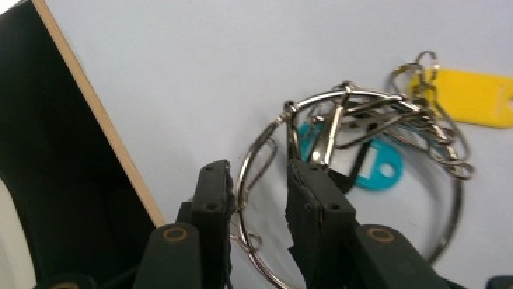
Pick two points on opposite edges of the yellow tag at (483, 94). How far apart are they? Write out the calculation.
Real span ≈ 2.3 cm
Edges: (479, 126), (486, 73)
Span in pixels = sqrt((486 - 479)^2 + (126 - 73)^2) = 53 px
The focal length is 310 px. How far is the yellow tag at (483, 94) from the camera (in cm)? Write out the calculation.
Distance from the camera = focal length * real span / span in pixels = 310 * 2.3 / 53 = 13.5 cm
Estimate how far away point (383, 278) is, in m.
0.057
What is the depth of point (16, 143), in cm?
25.0
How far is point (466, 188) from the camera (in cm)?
12.7
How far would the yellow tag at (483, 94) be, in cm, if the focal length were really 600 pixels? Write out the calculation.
Distance from the camera = focal length * real span / span in pixels = 600 * 2.3 / 53 = 26.0 cm
